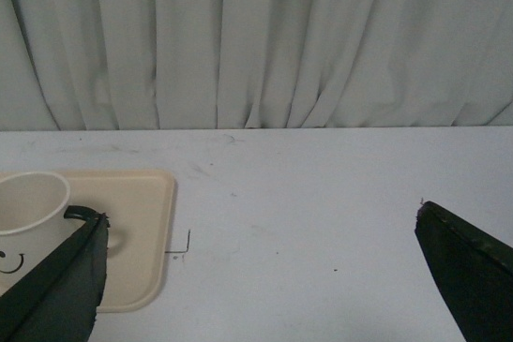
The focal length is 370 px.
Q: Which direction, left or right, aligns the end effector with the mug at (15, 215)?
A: Left
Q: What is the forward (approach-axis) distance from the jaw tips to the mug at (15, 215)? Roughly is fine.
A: Approximately 9 in
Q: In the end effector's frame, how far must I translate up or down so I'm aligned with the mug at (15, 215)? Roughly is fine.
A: Down: 8 in
